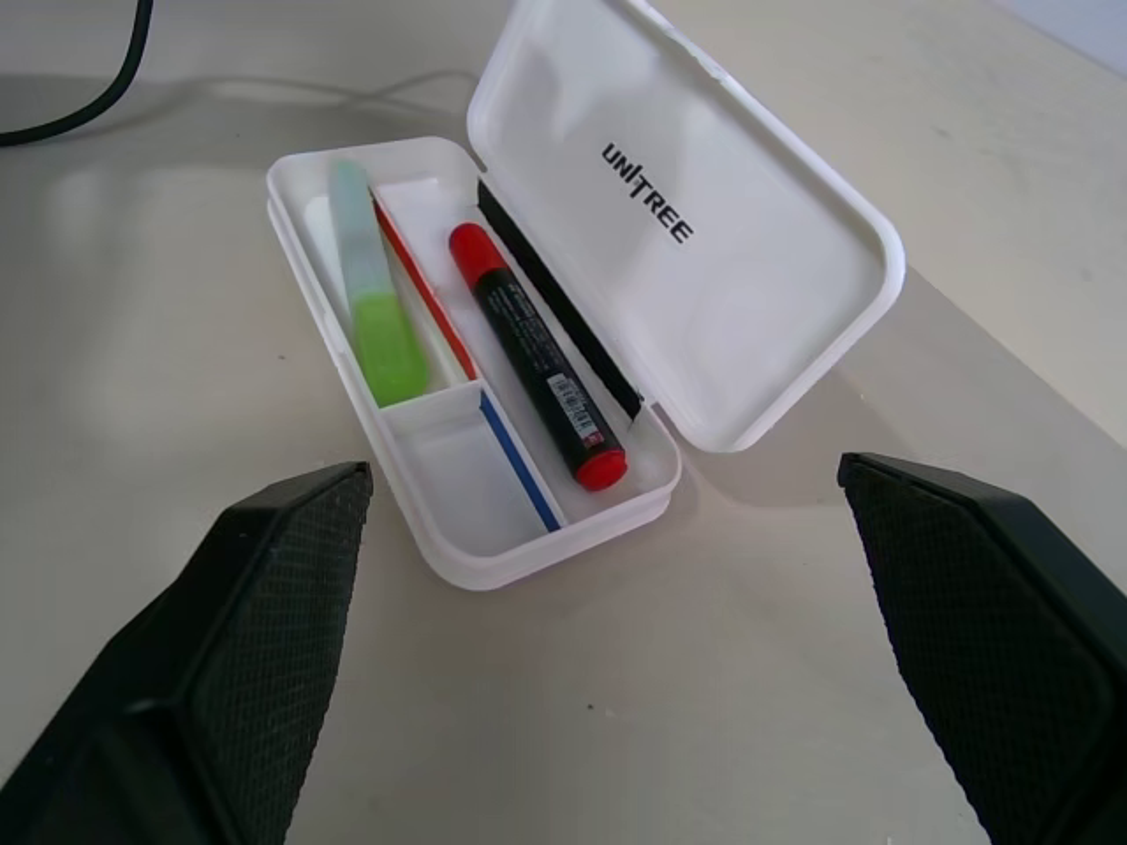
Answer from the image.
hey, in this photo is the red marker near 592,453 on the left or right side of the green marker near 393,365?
right
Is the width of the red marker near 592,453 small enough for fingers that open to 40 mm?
Yes.
